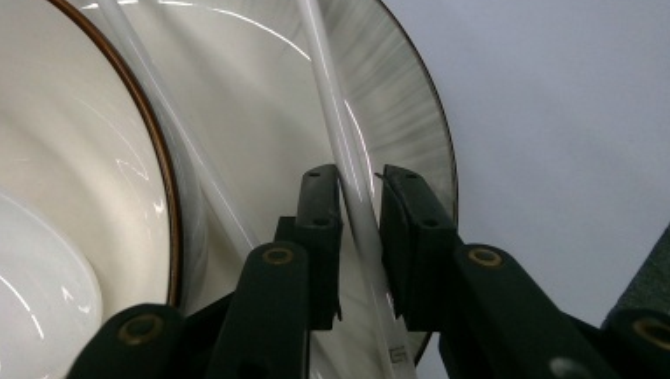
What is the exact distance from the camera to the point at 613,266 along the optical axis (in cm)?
14.5

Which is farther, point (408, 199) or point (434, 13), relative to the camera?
point (434, 13)

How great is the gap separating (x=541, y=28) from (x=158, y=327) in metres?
0.170

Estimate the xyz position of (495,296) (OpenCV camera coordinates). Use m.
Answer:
(0.026, 0.017, 0.062)

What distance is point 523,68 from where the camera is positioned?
0.151 metres

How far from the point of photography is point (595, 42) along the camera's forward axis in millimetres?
155

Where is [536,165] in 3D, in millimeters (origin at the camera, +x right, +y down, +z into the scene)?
(77, -9, 147)

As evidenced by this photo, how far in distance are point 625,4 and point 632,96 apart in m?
0.040

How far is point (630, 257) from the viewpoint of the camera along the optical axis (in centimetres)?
14.6

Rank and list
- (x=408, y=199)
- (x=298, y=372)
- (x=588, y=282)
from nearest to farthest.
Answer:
1. (x=298, y=372)
2. (x=408, y=199)
3. (x=588, y=282)

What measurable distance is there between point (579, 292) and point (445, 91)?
90mm

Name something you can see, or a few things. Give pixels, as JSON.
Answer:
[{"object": "plate", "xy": [403, 86]}, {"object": "bowl", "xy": [53, 165]}]

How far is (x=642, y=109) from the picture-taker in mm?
153

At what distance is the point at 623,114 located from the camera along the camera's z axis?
0.152 metres

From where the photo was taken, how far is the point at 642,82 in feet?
0.507

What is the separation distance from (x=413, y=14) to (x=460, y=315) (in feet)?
0.401

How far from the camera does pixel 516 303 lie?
0.201ft

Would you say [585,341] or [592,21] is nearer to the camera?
[585,341]
